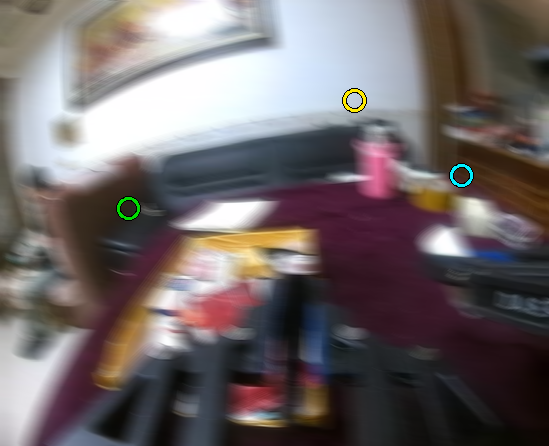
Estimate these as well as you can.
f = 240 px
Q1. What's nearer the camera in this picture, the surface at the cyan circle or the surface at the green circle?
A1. The surface at the cyan circle

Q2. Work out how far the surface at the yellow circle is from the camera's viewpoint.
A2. 1534 mm

